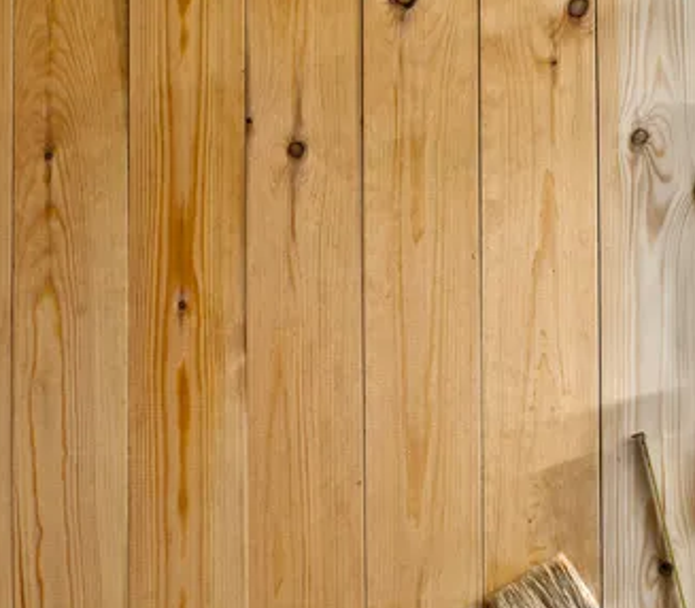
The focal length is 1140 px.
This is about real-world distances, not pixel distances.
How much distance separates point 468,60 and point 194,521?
0.55 m

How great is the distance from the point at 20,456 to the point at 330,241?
400 mm

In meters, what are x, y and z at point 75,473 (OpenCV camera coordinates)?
(-0.28, 0.18, 1.21)

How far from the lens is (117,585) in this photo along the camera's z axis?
1190 millimetres

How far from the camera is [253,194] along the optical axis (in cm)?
121

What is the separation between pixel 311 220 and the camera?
119 centimetres

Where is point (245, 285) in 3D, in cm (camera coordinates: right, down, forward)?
(-10, -2, 120)

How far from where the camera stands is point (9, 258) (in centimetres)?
125

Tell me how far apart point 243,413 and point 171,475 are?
10 cm

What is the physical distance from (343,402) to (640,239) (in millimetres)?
344

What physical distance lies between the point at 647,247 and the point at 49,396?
64 cm

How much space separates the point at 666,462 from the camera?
112cm

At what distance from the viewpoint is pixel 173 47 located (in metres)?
1.23

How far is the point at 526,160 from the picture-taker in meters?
1.17

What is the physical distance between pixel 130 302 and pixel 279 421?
20cm

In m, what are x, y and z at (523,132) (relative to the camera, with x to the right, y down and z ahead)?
(0.18, -0.17, 1.17)

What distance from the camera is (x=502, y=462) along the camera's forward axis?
1.14m

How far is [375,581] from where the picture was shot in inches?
45.0
